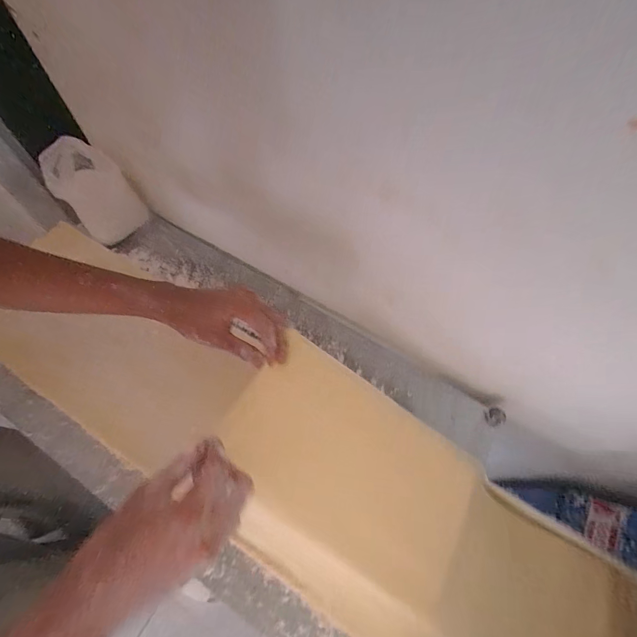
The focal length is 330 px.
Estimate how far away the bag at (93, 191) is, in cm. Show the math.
Opposite edges: (50, 144), (133, 232)
Real span ≈ 19.4 cm
Span in the image = √((133 − 50)² + (232 − 144)²) = 121 px
Distance from the camera = focal length × real span ÷ span in the image = 330 × 19.4 ÷ 121 = 52.9 cm
